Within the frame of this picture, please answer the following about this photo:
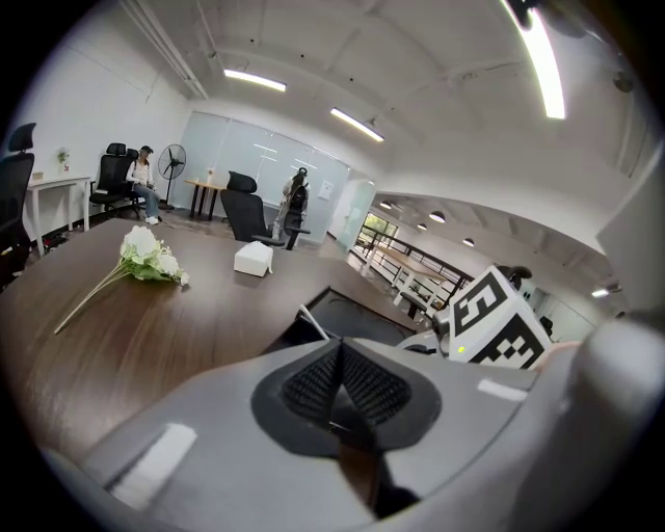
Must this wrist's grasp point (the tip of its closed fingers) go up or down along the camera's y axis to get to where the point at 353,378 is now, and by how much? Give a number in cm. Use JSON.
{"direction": "down", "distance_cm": 2.0}

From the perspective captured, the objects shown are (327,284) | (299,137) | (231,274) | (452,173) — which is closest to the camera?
(231,274)

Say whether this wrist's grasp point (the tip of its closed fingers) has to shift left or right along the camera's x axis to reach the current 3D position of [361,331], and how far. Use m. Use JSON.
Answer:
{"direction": "right", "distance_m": 0.042}

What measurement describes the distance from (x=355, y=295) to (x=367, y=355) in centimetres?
50.3

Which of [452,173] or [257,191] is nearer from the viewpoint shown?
[452,173]

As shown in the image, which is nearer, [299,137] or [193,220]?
[193,220]

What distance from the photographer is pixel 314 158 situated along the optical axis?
3394 mm

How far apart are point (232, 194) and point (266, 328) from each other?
49.54 inches

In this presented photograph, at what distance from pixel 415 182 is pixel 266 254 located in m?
3.95

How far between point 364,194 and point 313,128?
7.635 feet

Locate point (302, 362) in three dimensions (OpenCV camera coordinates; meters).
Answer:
(-0.016, 0.050, 0.072)

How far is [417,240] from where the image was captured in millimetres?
4459

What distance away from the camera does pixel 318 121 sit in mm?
2968

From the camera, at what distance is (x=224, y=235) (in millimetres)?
2461

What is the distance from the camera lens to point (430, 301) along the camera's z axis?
2.40 m

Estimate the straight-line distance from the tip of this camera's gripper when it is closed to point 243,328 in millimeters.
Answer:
242

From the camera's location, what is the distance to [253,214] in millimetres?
1288

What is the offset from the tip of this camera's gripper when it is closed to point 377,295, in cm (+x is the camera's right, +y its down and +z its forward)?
(17.8, 8.1, 54.2)

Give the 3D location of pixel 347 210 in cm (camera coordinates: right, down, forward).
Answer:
(42.0, -174.7, 486.0)

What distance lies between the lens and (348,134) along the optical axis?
3.30 m

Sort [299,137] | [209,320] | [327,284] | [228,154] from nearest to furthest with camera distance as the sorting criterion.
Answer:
1. [209,320]
2. [327,284]
3. [228,154]
4. [299,137]

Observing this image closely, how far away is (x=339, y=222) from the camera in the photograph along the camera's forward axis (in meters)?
4.97

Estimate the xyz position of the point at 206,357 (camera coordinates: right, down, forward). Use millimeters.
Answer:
(-192, 140, 174)

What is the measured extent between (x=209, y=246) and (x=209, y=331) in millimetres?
381

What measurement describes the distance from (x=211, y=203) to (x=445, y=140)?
5.37 meters

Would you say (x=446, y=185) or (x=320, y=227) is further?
(x=320, y=227)

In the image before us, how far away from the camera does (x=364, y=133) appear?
3360mm
